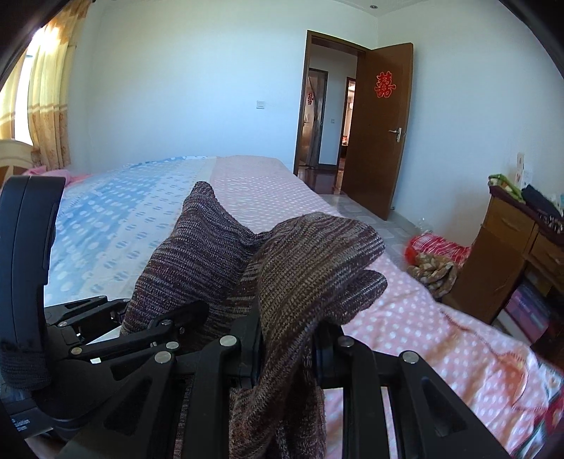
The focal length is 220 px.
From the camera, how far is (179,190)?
2.251ft

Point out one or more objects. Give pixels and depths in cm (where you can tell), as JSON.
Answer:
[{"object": "wooden dresser", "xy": [508, 247]}, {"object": "open brown door", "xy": [384, 131], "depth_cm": 191.9}]

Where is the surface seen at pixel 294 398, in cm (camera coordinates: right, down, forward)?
(0.5, 6.6, 7.6)

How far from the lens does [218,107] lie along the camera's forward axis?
72.04 inches

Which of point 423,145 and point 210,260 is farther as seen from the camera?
point 423,145

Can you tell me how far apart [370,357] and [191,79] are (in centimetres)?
248.2

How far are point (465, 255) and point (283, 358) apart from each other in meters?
1.582

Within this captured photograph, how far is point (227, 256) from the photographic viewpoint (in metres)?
0.159

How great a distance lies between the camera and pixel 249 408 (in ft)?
0.233

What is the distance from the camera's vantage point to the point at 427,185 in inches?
63.95

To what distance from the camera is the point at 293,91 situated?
1.926 m

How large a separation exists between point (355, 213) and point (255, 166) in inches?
60.30

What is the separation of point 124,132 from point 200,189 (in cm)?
243.8

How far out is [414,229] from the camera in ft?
6.080

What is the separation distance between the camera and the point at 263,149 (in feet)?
7.172

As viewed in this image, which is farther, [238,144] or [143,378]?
[238,144]

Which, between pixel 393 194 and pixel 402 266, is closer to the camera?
pixel 402 266

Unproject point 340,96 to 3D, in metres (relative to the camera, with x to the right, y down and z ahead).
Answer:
(1.096, -2.868, 3.412)
